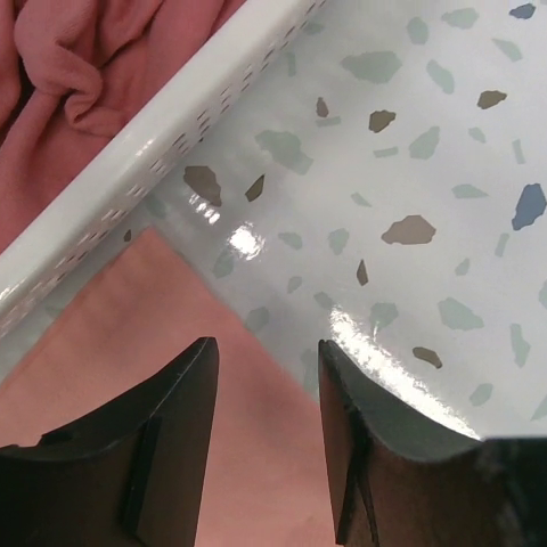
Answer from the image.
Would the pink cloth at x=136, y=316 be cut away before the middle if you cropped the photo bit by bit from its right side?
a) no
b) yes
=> a
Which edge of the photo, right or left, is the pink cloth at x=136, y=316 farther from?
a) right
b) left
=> a
